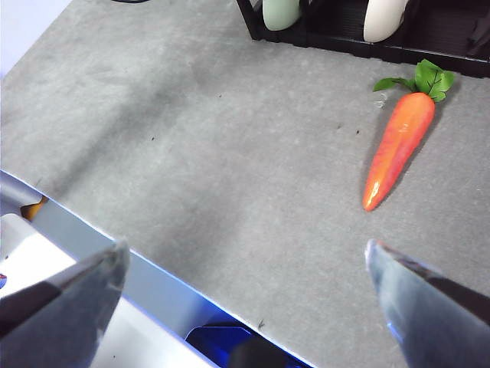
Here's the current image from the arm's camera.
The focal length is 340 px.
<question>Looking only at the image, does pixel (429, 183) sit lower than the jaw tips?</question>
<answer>No</answer>
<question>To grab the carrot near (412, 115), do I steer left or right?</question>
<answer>Right</answer>
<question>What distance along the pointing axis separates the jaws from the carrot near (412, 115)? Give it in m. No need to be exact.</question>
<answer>0.25 m</answer>
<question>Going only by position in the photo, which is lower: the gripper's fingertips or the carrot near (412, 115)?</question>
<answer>The gripper's fingertips</answer>
